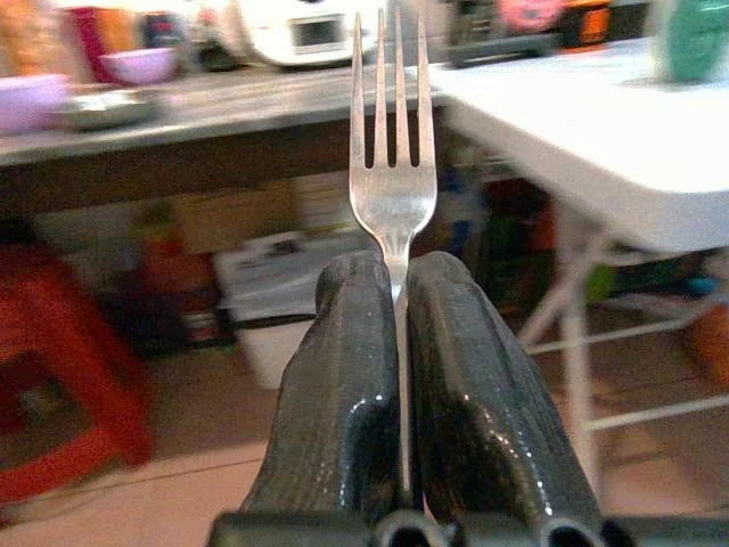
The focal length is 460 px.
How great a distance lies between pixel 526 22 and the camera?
2.824 feet

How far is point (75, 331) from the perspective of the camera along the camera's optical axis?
87.5 cm

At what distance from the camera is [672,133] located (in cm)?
36.3

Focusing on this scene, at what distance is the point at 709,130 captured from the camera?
1.183 feet

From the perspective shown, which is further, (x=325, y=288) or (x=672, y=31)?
(x=672, y=31)

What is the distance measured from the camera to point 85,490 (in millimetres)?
951

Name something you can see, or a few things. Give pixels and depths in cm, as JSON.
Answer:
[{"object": "silver fork", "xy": [392, 171], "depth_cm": 12.0}]

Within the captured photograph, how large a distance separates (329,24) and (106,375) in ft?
2.722

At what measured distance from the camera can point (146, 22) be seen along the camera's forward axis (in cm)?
105.7

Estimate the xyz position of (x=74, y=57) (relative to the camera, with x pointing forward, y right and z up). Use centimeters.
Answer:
(104.3, -65.5, 47.1)

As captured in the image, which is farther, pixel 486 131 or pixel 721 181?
pixel 486 131

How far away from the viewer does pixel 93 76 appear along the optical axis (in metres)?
1.069

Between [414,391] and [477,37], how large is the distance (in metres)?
1.043

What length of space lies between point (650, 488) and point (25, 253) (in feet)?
4.163

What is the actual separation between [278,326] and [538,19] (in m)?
0.806

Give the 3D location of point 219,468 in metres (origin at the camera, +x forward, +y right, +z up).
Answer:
(0.961, -0.302, -0.426)

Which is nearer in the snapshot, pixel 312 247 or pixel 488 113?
pixel 488 113

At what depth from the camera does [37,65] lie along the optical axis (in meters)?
1.027
